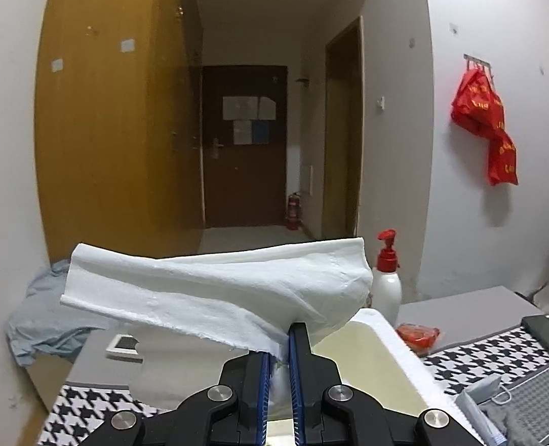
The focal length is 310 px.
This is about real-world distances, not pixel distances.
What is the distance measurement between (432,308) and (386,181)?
1.329 meters

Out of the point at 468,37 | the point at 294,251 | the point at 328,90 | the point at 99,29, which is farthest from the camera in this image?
the point at 328,90

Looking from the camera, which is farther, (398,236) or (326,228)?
(326,228)

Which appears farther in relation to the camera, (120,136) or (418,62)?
(418,62)

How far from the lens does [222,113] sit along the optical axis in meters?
3.634

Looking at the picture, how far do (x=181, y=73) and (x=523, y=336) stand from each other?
238.0 centimetres

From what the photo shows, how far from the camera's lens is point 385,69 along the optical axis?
5.446 ft

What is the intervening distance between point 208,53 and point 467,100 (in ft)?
10.554

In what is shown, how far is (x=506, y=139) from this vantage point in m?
1.251

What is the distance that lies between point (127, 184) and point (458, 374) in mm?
1330

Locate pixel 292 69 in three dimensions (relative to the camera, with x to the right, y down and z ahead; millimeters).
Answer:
(226, -1954, 3604)

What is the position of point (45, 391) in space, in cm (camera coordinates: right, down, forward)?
(-94.4, 65.6, 87.6)

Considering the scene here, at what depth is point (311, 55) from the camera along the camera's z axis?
3129 millimetres

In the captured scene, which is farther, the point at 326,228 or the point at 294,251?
the point at 326,228

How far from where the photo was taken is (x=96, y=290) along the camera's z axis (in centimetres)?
9.0

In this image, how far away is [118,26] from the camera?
3.477ft

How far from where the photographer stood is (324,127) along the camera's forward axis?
283.3 cm

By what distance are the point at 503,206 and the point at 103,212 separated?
2087 mm

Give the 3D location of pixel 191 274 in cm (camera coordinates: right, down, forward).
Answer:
(-2.8, 1.7, 10.3)

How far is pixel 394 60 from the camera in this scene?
1.531 metres

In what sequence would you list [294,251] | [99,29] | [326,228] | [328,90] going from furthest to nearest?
[326,228] > [328,90] > [99,29] > [294,251]

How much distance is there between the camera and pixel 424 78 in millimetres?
1292

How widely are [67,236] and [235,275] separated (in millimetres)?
1505
